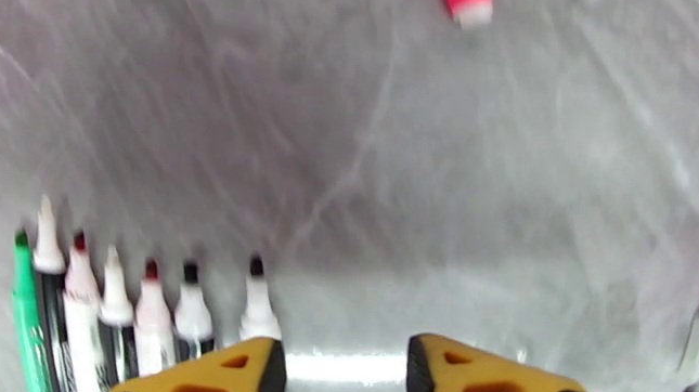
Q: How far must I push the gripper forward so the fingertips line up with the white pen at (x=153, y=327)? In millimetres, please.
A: Close to 31mm.
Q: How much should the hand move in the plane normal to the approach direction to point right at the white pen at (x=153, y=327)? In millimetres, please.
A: Aligning the claw with the white pen at (x=153, y=327) in the gripper frame takes 70mm to the left and 39mm down.
